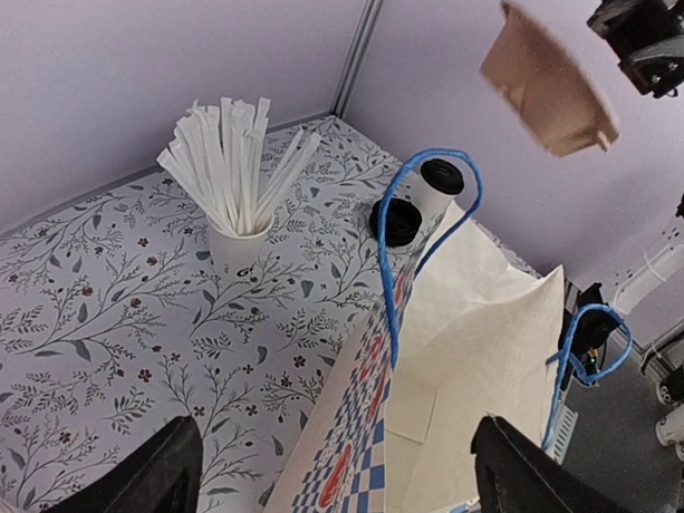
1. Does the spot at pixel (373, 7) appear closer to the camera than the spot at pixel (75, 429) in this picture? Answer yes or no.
No.
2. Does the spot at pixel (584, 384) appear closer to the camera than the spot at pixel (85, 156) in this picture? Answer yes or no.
No.
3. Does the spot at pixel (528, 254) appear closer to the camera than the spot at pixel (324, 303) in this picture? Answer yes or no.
No.
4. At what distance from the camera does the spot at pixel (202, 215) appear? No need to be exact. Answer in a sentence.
The depth is 588 mm.
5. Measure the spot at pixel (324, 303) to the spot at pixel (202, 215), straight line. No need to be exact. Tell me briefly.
Straight line: 244 mm.
